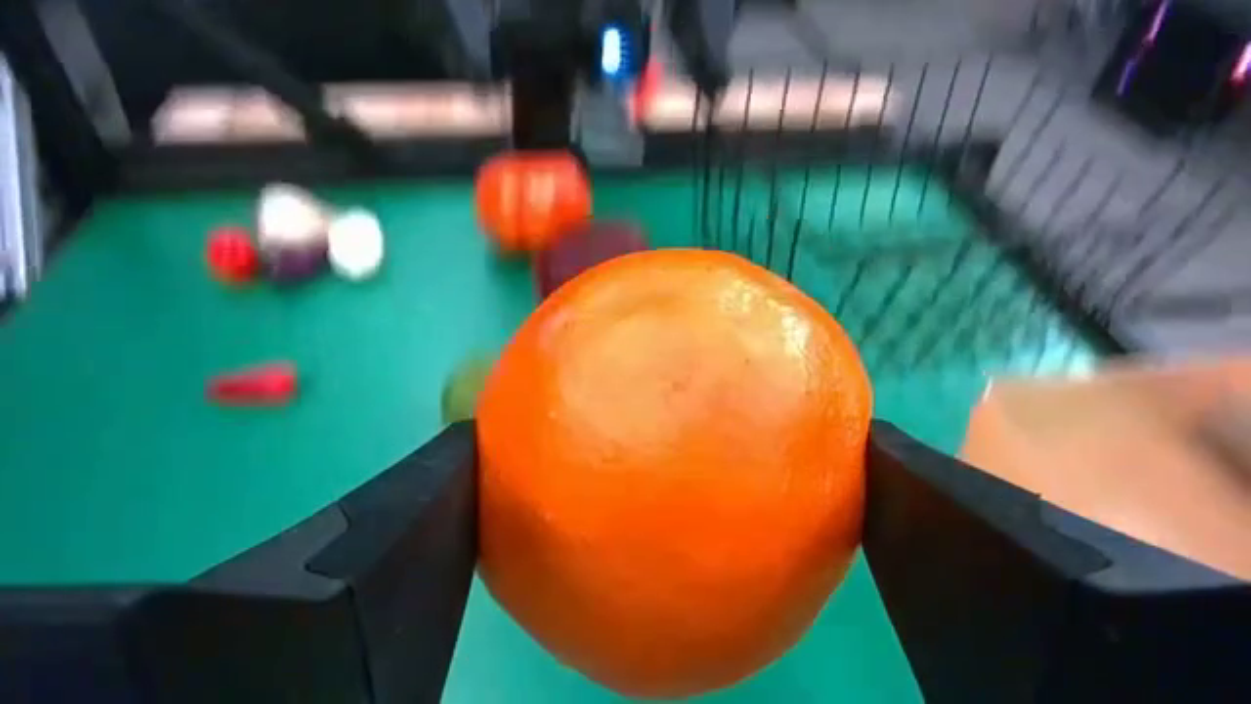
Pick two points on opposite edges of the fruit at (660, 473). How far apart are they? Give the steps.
Real size: about 5.7 cm
Endpoints: (477, 473), (864, 473)
Apparent size = 864 - 477 = 387 px
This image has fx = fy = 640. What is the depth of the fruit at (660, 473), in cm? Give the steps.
Depth = focal length * real size / apparent size = 640 * 5.7 / 387 = 9.4 cm
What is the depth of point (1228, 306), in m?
1.874
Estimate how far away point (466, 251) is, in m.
0.479
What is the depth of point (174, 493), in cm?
32.0
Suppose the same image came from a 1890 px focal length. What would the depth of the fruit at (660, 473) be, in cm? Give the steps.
Depth = focal length * real size / apparent size = 1890 * 5.7 / 387 = 27.8 cm
